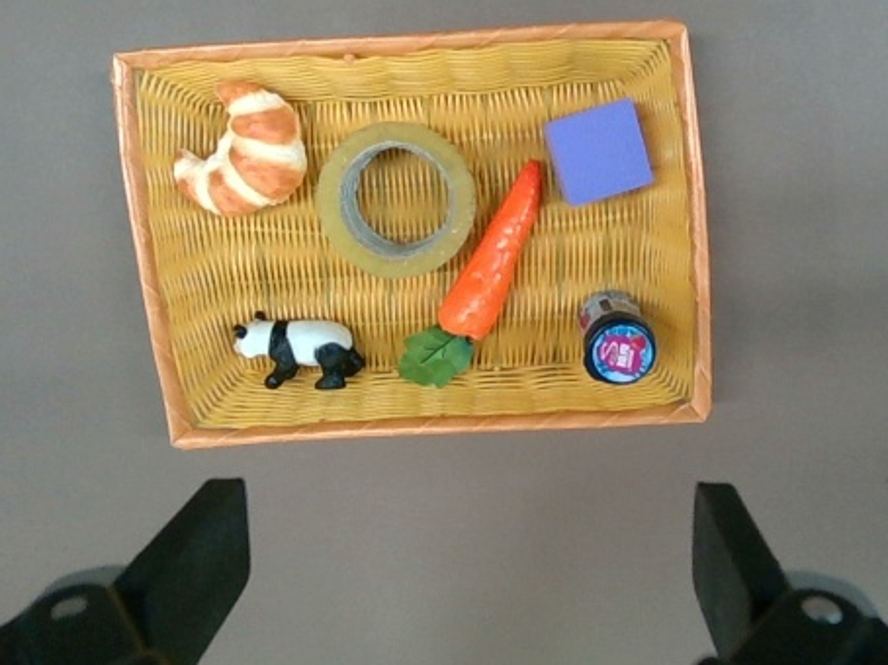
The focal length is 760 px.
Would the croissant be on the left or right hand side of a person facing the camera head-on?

right

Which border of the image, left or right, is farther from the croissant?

right

